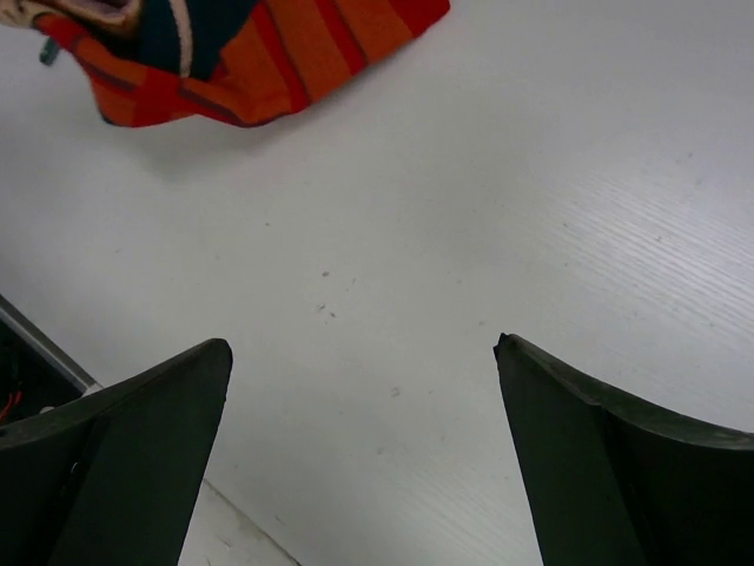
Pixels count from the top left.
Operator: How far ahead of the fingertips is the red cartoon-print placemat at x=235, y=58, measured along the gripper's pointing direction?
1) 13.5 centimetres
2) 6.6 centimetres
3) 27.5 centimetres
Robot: 3) 27.5 centimetres
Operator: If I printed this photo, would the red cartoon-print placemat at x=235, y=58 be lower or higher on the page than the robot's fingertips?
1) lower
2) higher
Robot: 2) higher
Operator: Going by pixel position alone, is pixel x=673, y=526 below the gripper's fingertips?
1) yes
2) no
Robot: 1) yes
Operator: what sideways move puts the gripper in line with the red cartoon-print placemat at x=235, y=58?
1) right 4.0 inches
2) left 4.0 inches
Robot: 2) left 4.0 inches
